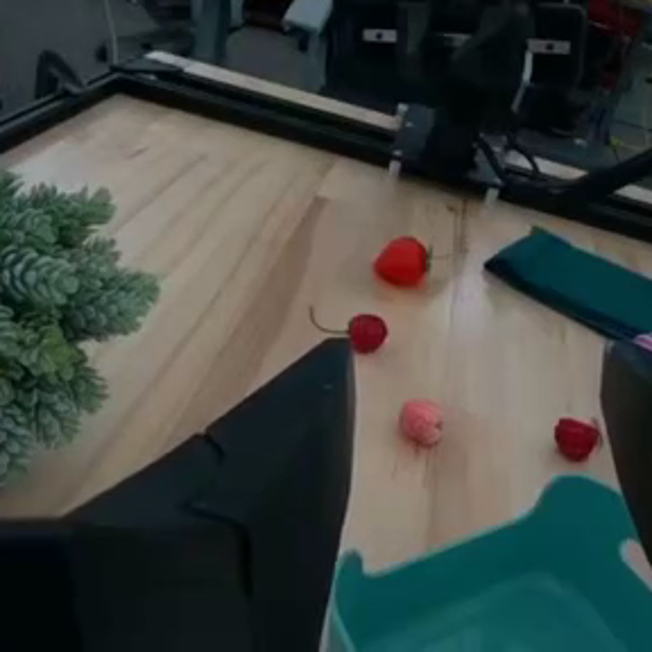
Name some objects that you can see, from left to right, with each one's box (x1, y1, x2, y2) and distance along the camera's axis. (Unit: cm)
red strawberry: [374, 235, 430, 288]; 57.0 cm
red cherry: [555, 417, 600, 462]; 44.0 cm

